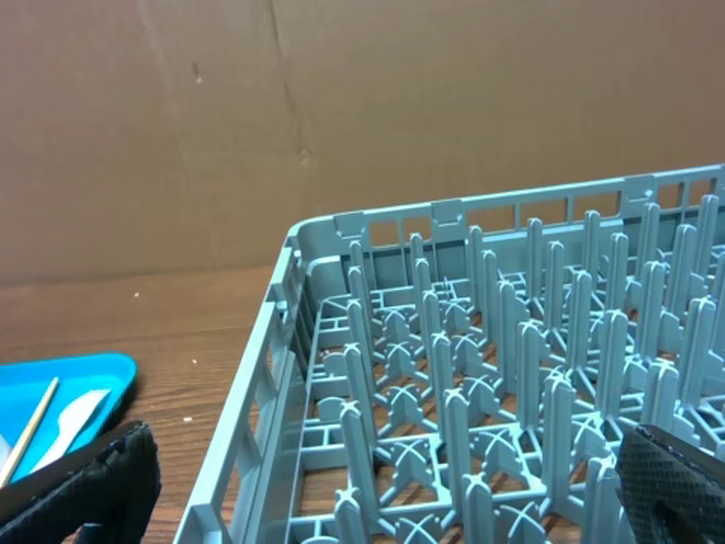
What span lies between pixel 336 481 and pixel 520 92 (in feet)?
1.461

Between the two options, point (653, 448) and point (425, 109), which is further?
point (425, 109)

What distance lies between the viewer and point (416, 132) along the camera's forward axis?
56.9 cm

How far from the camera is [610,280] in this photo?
39.8 centimetres

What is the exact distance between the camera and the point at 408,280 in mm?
500

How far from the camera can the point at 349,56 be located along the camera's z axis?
538mm

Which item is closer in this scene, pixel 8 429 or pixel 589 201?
pixel 8 429

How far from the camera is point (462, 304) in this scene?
1.535ft

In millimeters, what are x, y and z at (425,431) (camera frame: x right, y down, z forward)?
(44, 110, 336)

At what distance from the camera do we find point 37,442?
1.289 ft

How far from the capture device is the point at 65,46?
22.25 inches

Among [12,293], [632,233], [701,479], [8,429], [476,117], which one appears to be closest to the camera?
[701,479]

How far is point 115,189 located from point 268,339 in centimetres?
45.1

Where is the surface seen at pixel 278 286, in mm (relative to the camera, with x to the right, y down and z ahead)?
(-59, 10, 355)

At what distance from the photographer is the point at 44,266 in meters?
0.710

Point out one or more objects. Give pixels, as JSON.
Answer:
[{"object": "rack", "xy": [544, 333]}]

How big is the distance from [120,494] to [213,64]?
0.559 m

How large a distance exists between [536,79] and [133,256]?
1.843ft
